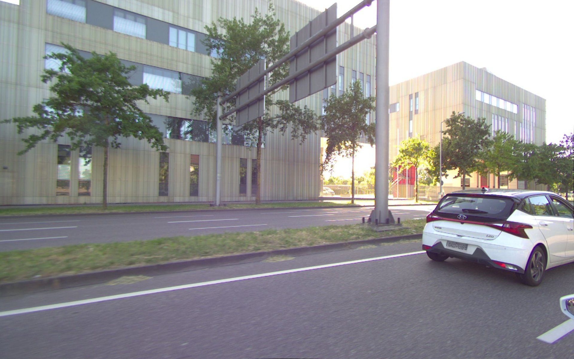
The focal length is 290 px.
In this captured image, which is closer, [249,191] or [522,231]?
[522,231]

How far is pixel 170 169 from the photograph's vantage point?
25.7 meters

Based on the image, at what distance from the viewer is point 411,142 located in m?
32.7

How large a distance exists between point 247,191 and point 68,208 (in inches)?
627

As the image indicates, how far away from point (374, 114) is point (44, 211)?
1631 centimetres

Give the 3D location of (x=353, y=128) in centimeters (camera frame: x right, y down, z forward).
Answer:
(595, -476, 2736)

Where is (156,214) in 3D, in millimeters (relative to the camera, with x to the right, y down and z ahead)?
(-6661, 1581, 14749)

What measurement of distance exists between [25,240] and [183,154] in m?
20.1

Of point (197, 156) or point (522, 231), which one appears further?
point (197, 156)

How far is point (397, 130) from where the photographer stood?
62439 millimetres

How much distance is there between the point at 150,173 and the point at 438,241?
24829 mm

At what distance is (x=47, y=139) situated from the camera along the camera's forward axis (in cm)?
2125

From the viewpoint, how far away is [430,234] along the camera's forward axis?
15.0ft

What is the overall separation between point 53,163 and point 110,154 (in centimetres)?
366

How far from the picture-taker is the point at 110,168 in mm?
23330

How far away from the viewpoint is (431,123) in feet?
183

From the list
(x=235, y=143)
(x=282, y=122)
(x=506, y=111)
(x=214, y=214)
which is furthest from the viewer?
(x=506, y=111)

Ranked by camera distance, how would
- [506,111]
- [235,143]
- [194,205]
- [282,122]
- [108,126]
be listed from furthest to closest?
[506,111]
[235,143]
[282,122]
[194,205]
[108,126]

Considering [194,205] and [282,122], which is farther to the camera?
[282,122]

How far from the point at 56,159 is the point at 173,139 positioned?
27.4ft

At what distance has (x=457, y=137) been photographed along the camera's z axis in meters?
36.4

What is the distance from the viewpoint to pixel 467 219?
424 centimetres

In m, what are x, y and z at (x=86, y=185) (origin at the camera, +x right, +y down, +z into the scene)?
(-15.50, 0.31, 22.50)
